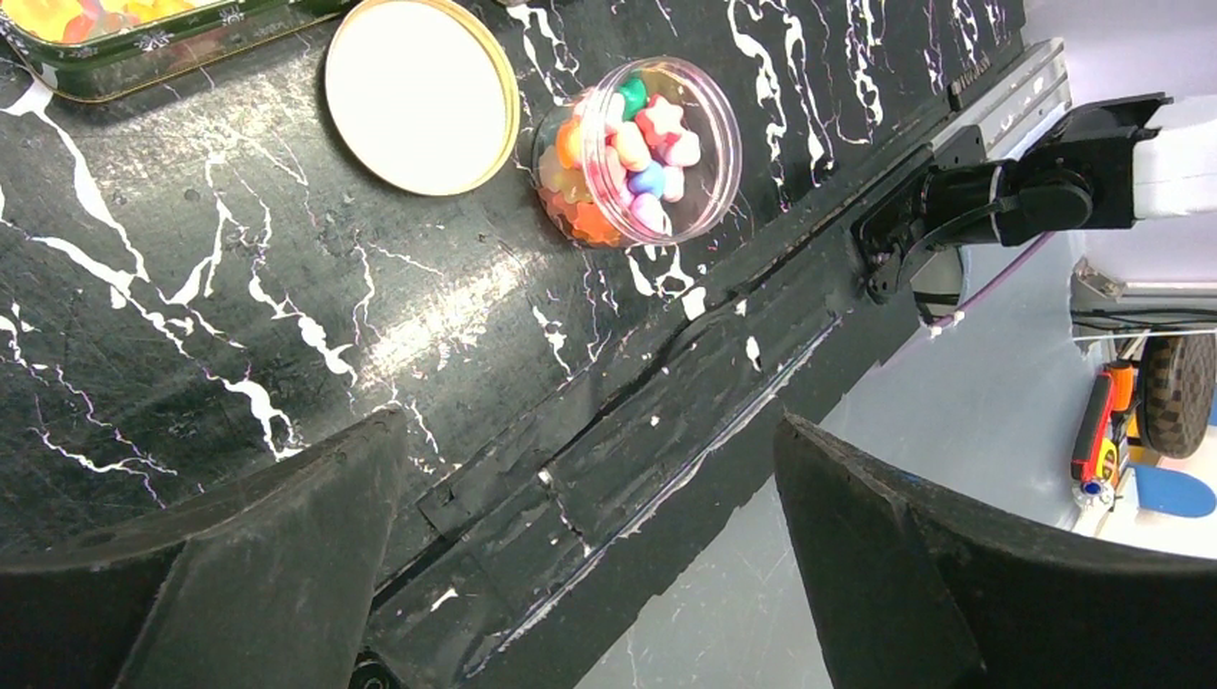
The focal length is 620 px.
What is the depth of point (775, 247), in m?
0.418
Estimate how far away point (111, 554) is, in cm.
6.4
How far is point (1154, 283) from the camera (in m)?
0.671
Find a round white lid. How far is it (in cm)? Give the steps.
Pixel: (419, 85)
Opposite edges: (326, 97), (517, 97)
Size in pixels = 517 - 326 = 191 px
True size ≈ 8.6 cm
Depth = focal length · true size / size in pixels = 620 · 8.6 / 191 = 27.9 cm
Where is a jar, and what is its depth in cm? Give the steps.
Pixel: (636, 147)
Opposite edges: (539, 191), (736, 125)
Size in pixels = √((736 - 539)² + (191 - 125)²) = 208 px
True size ≈ 10.0 cm
Depth = focal length · true size / size in pixels = 620 · 10.0 / 208 = 29.8 cm
